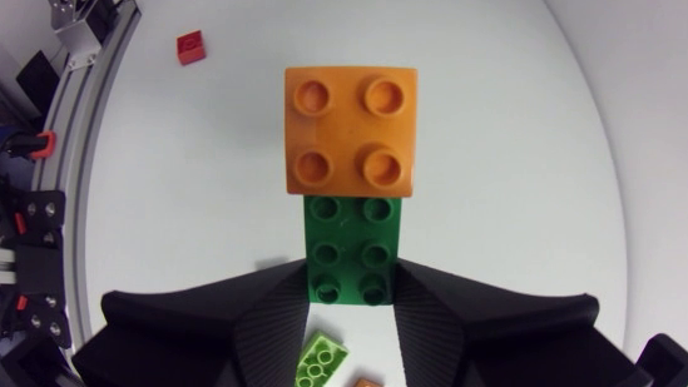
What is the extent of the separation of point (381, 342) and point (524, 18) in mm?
653

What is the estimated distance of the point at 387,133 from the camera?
0.069 meters

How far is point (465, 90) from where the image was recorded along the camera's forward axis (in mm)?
336

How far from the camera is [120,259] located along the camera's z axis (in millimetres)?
215

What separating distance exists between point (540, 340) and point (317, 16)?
1.276 feet

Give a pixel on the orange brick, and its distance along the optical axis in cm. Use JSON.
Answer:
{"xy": [350, 133], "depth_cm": 6.9}

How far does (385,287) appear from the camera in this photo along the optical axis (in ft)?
0.320

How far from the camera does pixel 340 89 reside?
68mm

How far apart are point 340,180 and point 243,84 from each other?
0.856ft

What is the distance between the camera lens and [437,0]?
378 millimetres

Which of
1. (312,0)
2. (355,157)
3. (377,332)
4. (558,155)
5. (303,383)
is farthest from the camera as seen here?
(558,155)

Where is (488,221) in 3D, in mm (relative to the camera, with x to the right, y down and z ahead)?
(166, 32, 299)

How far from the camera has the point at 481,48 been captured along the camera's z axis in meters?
0.367

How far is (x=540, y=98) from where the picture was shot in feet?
1.223

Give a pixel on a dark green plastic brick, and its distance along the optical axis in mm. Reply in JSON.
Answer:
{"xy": [351, 231], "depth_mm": 92}

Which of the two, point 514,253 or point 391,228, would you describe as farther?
point 514,253

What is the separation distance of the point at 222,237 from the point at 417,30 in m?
0.361

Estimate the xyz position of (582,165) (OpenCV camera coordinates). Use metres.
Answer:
(0.409, -0.046, 0.363)

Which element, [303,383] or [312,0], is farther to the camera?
[312,0]
